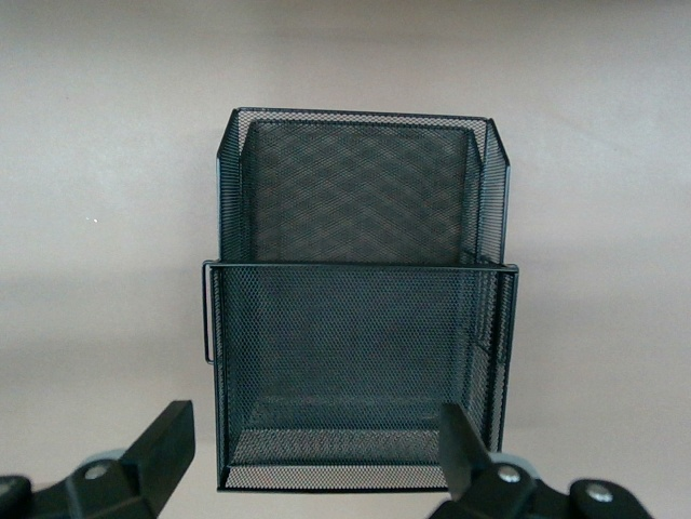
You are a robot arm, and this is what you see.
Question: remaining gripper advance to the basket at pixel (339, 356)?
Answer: 12.3 inches from the fingertips.

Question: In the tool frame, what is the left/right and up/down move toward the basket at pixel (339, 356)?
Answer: Move the gripper 0.1 inches to the right and 3.4 inches down.

